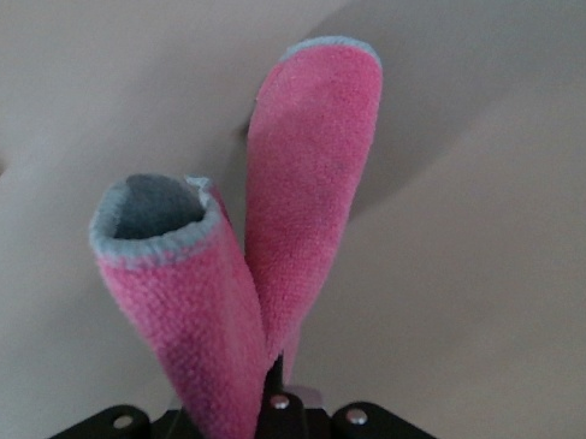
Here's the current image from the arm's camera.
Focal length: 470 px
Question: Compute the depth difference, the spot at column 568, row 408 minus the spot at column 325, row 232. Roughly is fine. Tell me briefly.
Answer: 181 mm farther.

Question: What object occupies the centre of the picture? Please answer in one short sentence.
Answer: It is a pink cloth with light blue edging.

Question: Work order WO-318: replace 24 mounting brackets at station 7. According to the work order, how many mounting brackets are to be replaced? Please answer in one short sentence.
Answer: The work order calls for 24 mounting brackets to be replaced.

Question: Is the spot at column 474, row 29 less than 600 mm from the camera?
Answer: yes

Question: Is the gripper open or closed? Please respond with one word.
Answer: Closed

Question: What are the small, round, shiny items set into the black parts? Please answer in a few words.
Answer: Metal screw heads

